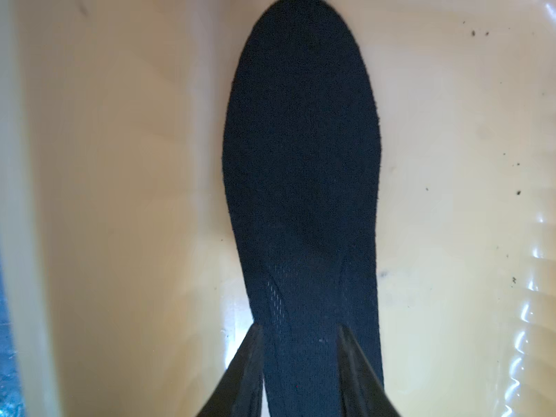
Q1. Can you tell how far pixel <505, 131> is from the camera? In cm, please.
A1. 11.8

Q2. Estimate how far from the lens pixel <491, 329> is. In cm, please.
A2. 13.9

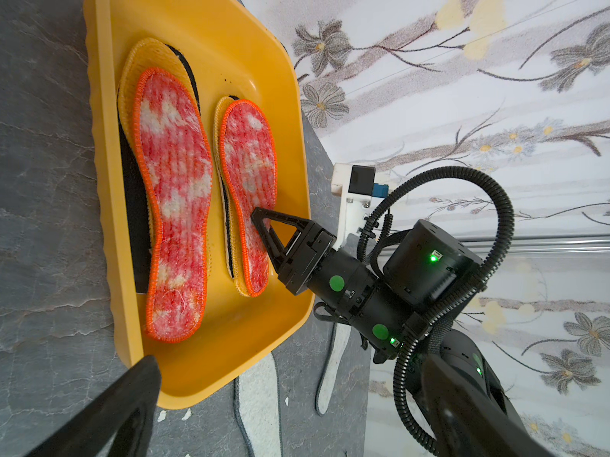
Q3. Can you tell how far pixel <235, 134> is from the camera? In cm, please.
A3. 29.5

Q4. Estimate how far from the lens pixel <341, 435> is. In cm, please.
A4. 58.2

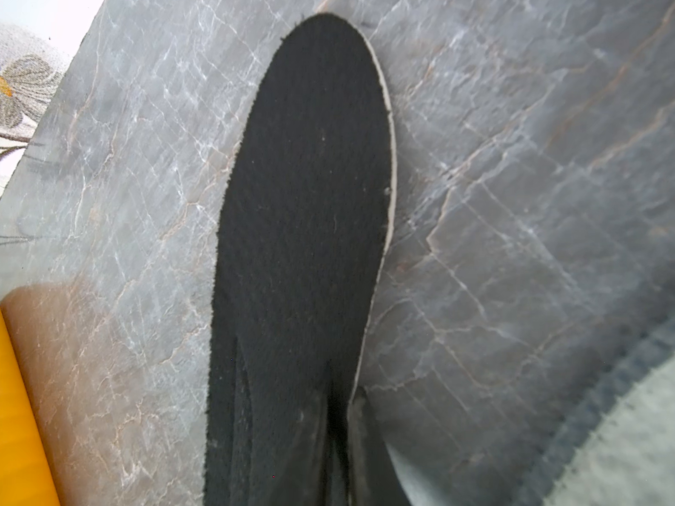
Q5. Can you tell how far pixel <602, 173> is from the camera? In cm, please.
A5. 6.8

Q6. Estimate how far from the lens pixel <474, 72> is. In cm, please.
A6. 8.2

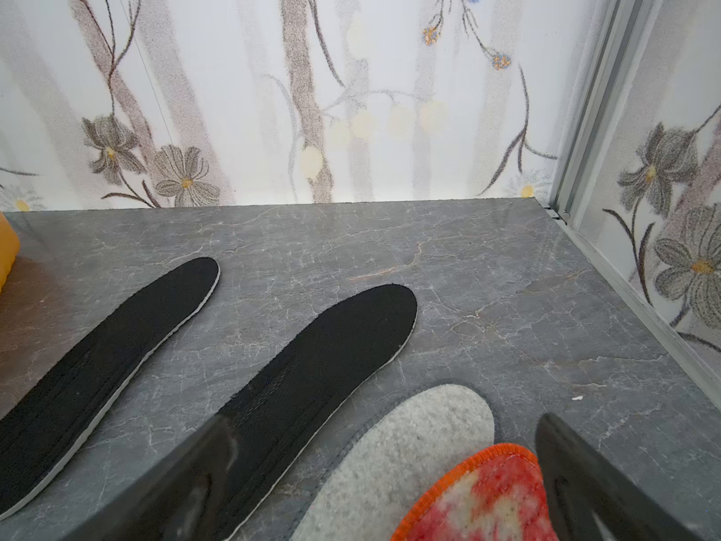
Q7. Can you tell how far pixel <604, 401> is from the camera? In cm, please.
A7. 21.0

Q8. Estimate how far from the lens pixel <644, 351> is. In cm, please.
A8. 23.7

